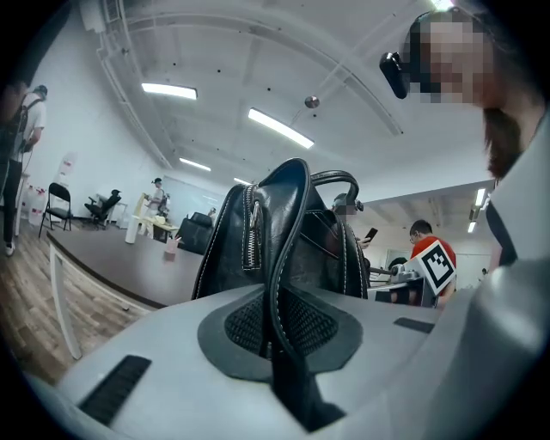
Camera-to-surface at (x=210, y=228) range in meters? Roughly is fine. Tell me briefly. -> Approximately 2.0 metres.
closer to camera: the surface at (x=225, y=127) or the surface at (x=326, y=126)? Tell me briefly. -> Pretty sure it's the surface at (x=326, y=126).
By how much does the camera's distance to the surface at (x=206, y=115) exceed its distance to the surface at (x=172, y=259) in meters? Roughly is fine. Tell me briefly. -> The surface at (x=206, y=115) is 2.2 metres farther back.
